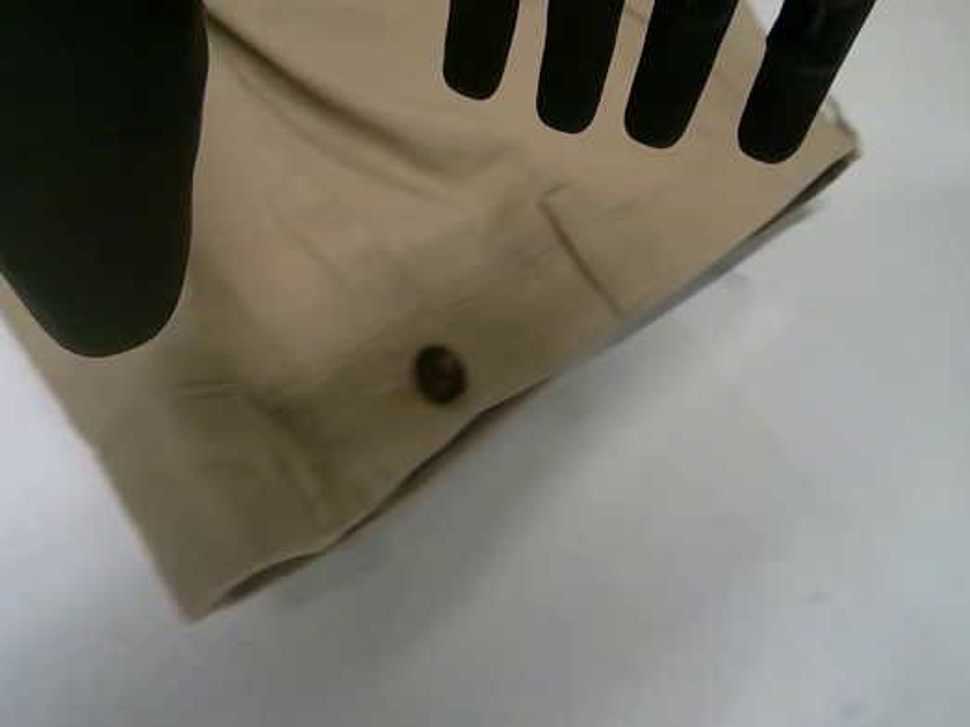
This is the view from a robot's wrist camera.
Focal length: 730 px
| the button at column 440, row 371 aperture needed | 18 mm |
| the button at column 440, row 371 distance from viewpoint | 253 mm |
